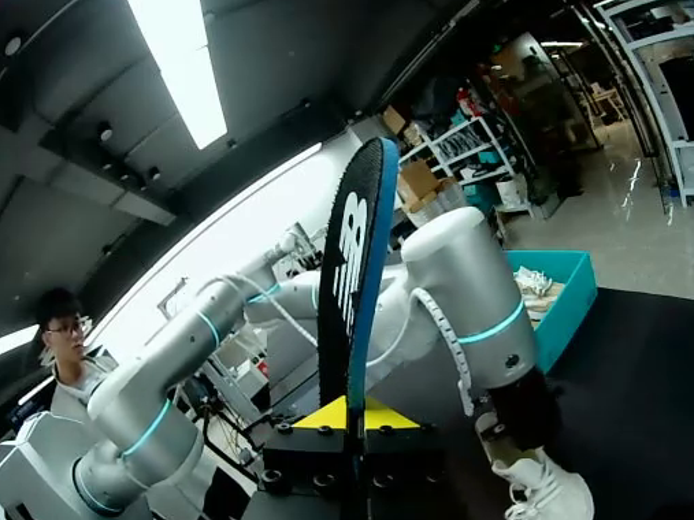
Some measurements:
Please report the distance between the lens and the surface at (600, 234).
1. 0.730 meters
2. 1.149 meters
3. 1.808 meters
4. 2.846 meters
3. 1.808 meters
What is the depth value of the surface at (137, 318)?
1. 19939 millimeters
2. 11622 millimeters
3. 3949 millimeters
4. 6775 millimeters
3. 3949 millimeters
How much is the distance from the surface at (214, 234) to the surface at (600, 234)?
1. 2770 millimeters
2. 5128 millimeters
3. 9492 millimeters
2. 5128 millimeters
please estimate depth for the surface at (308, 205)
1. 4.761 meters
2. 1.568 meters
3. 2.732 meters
1. 4.761 meters
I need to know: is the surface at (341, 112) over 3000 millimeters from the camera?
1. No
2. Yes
2. Yes
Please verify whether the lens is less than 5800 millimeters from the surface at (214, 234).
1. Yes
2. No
1. Yes
